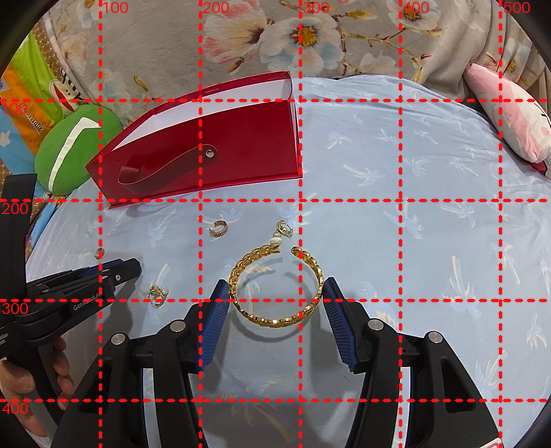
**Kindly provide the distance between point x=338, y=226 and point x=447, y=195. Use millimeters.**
147 mm or so.

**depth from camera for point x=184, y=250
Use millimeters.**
That's 196 mm.

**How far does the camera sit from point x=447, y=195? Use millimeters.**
I'd say 185 mm.

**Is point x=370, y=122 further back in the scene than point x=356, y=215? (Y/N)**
Y

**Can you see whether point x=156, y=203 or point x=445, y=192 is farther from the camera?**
It's point x=156, y=203.

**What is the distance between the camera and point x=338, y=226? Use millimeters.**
184 mm or so.

